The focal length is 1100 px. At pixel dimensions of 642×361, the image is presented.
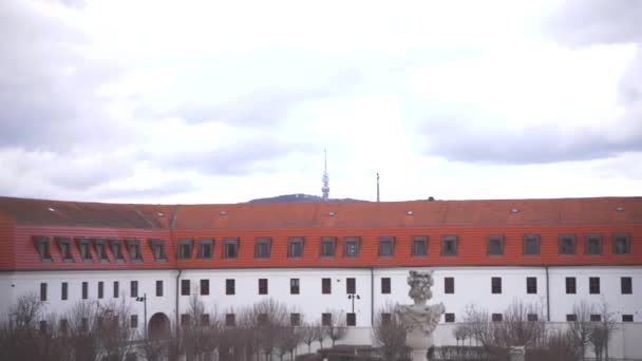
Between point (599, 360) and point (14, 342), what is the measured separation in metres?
41.6

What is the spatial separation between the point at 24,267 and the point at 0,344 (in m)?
24.2

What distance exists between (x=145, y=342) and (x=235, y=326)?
594 inches

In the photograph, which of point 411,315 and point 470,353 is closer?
point 411,315

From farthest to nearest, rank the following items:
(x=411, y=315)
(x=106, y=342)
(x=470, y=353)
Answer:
(x=470, y=353)
(x=106, y=342)
(x=411, y=315)

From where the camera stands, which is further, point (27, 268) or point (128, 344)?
point (27, 268)

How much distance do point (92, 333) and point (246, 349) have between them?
13180 millimetres

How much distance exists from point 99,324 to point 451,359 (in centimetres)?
2135

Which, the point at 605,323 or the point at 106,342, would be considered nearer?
the point at 106,342

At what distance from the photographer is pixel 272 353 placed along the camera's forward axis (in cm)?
7338

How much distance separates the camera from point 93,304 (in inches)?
3073

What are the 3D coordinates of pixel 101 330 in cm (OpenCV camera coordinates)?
(-1156, 794, 5784)

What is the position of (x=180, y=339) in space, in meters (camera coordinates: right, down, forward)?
(-7.85, 8.85, 61.06)

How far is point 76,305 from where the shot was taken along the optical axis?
76500mm

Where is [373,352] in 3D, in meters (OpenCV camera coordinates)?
(3.44, 11.28, 72.06)

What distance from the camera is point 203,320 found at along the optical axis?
74812 millimetres

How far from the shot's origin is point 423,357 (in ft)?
144

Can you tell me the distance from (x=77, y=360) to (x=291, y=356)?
24.1m

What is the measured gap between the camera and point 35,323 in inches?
2596

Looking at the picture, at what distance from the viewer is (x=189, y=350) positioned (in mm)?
60219

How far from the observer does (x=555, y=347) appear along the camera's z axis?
62.5 metres

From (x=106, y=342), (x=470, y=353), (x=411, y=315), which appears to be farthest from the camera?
(x=470, y=353)

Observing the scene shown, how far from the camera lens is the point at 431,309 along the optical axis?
43.9m
